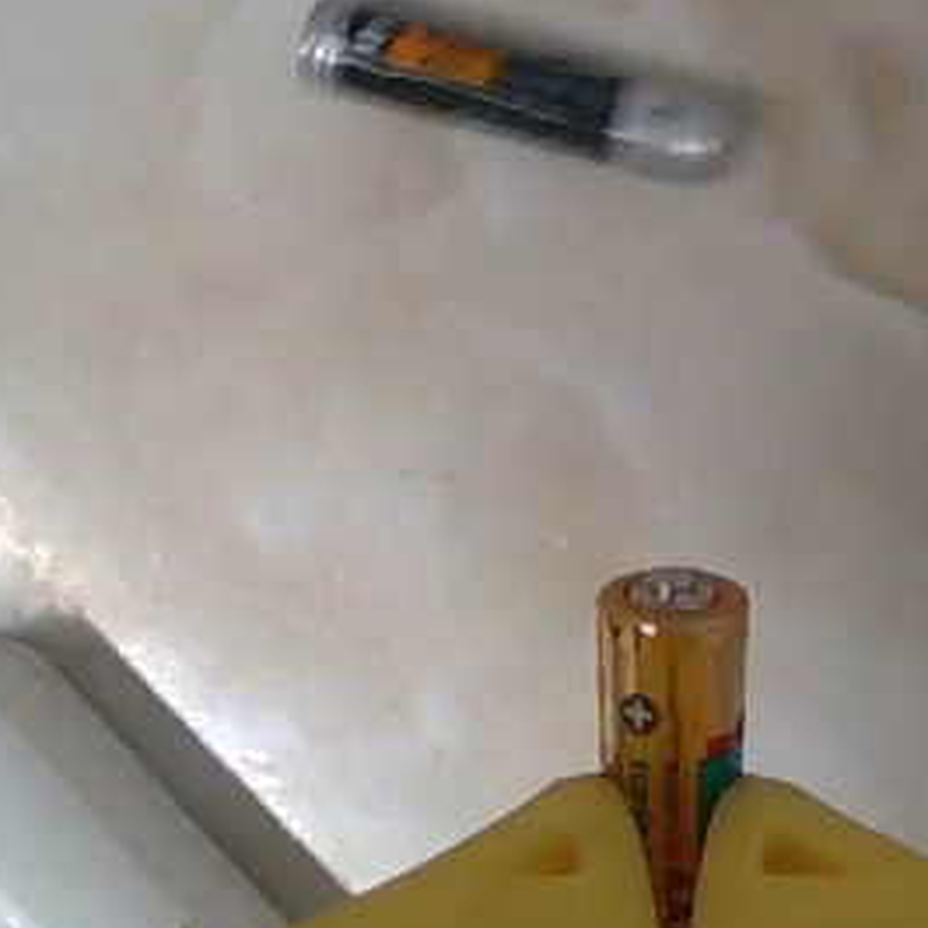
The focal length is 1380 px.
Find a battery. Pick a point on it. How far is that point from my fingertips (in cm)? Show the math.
Where the fingertips would meet: at (661, 864), depth ≈ 9.3 cm
Battery: at (376, 40), depth ≈ 14.1 cm
Forward = object depth - fingertip depth = 14.1 - 9.3 = 4.8 cm
Right of the fingertips ≈ -2.9 cm
Down from the fingertips ≈ -6.6 cm
Straight-line distance = √(forward² + right² + down²) = √(4.8² + (-2.9)² + (-6.6)²) = 8.7 cm
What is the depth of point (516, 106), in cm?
13.7
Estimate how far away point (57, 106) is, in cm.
14.6
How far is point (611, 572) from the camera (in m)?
0.146
